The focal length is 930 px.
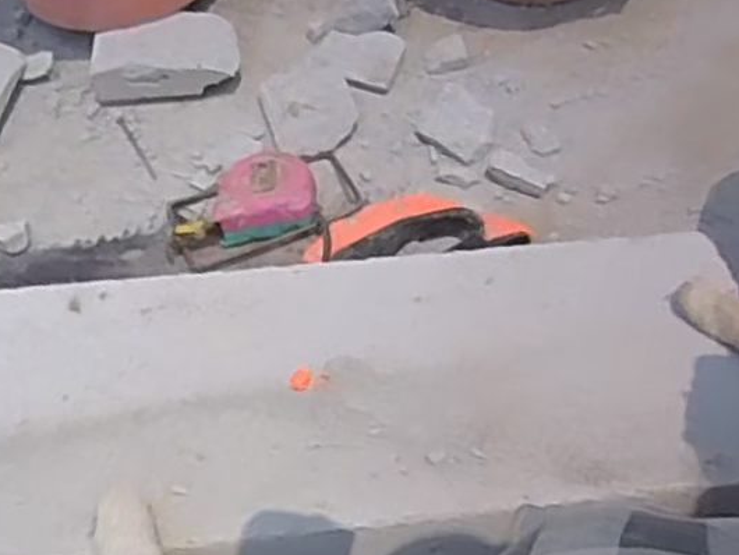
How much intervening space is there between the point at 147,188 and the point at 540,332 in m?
0.412

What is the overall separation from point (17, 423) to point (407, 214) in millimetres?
341

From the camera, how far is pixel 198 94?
0.852 meters

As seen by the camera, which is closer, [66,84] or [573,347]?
[573,347]

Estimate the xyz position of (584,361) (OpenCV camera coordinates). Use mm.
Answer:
(123, 48, 528)

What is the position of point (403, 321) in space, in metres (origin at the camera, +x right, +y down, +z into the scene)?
(0.021, 0.025, 0.553)

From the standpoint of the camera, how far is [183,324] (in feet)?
1.837

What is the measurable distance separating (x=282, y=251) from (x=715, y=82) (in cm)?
42.8

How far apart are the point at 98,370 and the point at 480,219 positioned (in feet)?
1.058

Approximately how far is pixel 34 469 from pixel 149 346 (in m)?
0.093

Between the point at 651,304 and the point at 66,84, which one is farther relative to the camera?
the point at 66,84

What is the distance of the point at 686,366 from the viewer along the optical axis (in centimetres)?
52.2

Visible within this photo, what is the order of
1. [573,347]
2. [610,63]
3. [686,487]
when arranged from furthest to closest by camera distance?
1. [610,63]
2. [573,347]
3. [686,487]

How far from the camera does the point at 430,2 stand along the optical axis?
891mm

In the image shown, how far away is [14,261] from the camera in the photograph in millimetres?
765

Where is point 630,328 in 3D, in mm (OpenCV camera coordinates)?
(155, 30, 546)

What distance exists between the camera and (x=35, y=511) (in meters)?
0.468

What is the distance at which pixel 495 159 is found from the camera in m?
0.795

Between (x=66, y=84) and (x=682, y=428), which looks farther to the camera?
(x=66, y=84)

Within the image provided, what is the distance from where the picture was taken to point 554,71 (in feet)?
2.769

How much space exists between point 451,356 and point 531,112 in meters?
0.363

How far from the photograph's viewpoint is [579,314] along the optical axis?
555 millimetres

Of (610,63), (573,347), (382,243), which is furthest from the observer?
(610,63)
